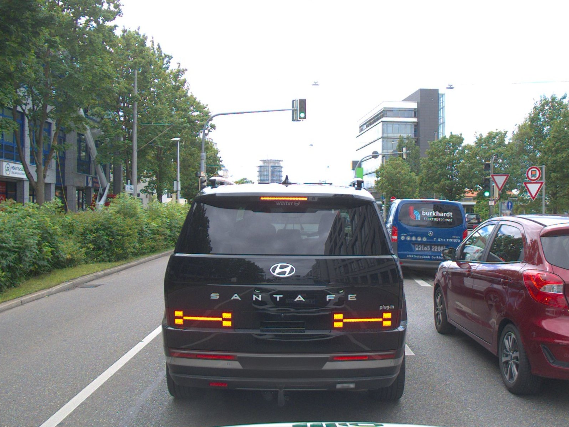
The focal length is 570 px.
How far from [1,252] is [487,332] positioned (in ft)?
28.3

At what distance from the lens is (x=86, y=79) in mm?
24968

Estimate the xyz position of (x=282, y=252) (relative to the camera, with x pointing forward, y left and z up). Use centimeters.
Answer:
(380, 1, -25)

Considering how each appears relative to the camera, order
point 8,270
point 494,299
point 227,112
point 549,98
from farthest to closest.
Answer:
1. point 549,98
2. point 227,112
3. point 8,270
4. point 494,299

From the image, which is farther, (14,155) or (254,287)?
(14,155)

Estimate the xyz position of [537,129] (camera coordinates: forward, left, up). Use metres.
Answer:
(59.62, -26.78, 8.45)

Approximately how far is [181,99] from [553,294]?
46.3m

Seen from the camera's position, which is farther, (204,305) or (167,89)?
(167,89)

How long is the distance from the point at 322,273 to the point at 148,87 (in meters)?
40.3

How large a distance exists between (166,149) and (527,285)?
45.7 meters

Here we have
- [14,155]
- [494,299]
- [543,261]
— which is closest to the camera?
[543,261]

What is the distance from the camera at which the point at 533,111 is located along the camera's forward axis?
196 ft

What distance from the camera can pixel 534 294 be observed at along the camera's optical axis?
4.72 meters

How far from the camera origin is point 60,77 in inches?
996

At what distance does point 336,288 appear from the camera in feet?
12.5

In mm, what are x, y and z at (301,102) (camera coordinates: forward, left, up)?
(26473, -804, 4873)

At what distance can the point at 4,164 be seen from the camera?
31.0 meters

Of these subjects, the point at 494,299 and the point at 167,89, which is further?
the point at 167,89

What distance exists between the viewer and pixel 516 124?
59.9m

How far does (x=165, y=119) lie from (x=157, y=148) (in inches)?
88.6

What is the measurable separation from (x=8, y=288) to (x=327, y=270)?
9.44 meters

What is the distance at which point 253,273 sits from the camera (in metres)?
3.70

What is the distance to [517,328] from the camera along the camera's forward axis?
16.2ft
